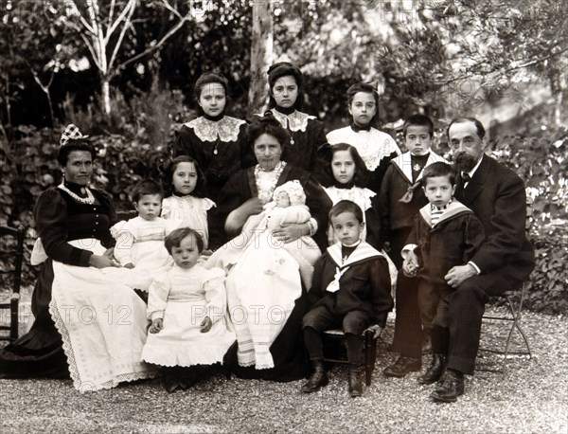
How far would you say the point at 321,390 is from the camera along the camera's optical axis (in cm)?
427

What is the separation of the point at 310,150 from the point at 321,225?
0.72 metres

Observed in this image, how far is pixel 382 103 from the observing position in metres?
10.8

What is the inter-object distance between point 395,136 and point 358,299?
380cm

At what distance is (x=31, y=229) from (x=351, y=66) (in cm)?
568

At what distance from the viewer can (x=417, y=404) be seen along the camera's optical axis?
159 inches

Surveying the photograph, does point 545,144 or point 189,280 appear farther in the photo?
point 545,144

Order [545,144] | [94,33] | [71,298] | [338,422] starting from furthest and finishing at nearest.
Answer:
[94,33], [545,144], [71,298], [338,422]

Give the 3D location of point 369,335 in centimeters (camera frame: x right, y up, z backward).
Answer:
(52, -72, -431)

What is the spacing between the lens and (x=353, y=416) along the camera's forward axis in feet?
12.6

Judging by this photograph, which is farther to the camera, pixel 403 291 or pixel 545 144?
pixel 545 144

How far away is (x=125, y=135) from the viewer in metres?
8.60

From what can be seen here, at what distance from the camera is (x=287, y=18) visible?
1126 cm

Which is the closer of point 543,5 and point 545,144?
point 543,5

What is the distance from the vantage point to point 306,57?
11.3 metres

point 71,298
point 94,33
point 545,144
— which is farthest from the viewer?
point 94,33

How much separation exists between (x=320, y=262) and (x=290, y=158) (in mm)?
1030

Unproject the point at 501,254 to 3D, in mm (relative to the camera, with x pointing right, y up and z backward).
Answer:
(1304, -224, -4262)

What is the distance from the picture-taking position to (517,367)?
477 cm

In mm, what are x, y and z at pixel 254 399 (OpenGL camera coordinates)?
(-175, -1068, -4160)

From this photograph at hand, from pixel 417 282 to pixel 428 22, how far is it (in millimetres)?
3494

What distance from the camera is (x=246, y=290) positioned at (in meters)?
4.52

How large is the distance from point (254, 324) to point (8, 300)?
349 cm
